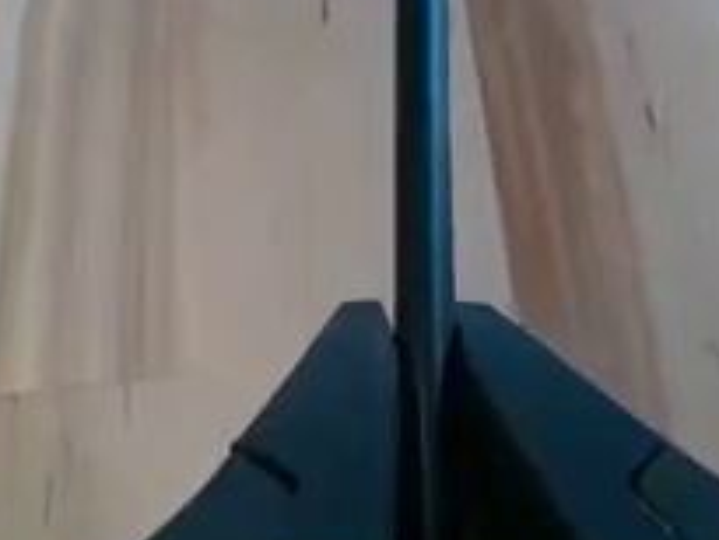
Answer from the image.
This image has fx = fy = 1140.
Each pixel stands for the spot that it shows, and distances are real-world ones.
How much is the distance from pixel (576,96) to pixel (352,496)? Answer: Roughly 114mm
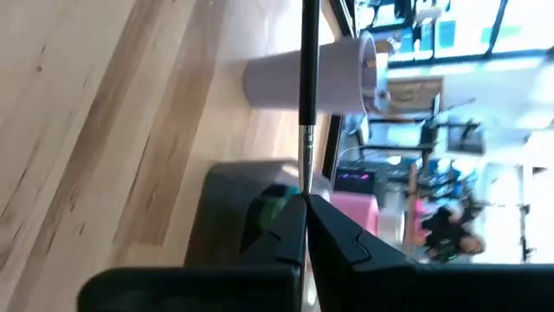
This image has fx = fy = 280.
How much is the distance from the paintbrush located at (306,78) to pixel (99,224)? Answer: Roughly 171mm
